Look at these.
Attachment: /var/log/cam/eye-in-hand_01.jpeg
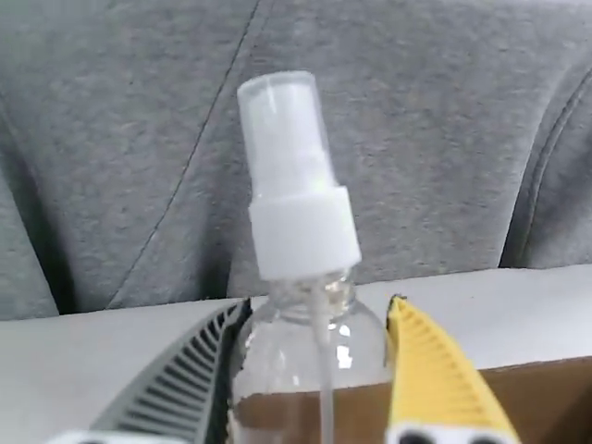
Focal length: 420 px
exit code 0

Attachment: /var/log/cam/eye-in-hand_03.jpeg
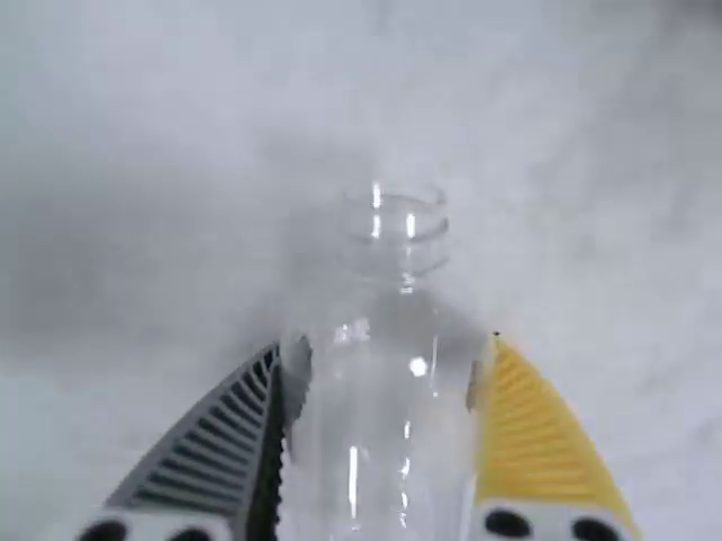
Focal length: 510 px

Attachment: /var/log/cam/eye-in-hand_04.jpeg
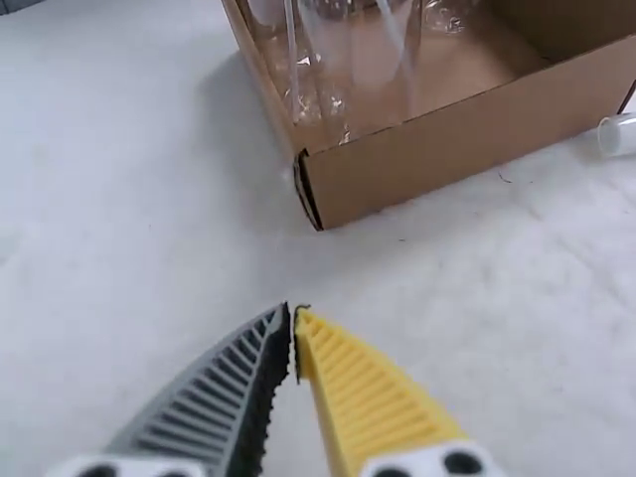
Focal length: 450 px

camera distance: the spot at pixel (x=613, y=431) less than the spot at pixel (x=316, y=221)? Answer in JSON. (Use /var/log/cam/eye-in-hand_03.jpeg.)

{"estimate": false}

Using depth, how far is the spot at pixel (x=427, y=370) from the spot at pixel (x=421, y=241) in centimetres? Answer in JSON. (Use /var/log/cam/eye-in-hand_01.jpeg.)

{"estimate_cm": 24.3}

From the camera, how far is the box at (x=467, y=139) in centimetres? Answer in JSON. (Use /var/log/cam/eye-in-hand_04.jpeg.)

{"estimate_cm": 19.1}

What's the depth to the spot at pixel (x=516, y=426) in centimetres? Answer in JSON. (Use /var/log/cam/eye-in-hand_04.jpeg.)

{"estimate_cm": 15.5}

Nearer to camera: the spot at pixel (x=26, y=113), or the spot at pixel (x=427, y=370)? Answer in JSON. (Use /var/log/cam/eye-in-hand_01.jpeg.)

{"estimate": "spot at pixel (x=427, y=370)"}

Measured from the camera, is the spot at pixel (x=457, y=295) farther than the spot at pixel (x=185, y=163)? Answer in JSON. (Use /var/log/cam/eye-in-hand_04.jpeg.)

{"estimate": false}

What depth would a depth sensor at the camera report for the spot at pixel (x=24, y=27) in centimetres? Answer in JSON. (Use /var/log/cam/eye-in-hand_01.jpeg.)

{"estimate_cm": 22.0}

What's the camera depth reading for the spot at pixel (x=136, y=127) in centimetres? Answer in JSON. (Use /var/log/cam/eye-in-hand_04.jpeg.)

{"estimate_cm": 27.2}

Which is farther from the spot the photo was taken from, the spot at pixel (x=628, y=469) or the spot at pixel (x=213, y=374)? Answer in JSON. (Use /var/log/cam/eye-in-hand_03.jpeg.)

{"estimate": "spot at pixel (x=628, y=469)"}

